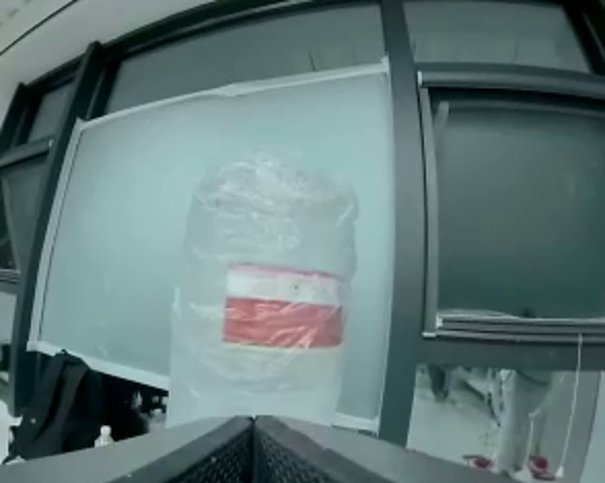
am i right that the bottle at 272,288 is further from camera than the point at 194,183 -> no
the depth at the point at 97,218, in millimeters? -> about 1247 mm
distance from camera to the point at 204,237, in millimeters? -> about 400 mm
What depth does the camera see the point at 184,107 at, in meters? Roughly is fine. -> about 1.27 m
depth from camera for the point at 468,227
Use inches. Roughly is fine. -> about 36 in
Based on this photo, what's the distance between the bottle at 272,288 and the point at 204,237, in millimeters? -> about 117 mm
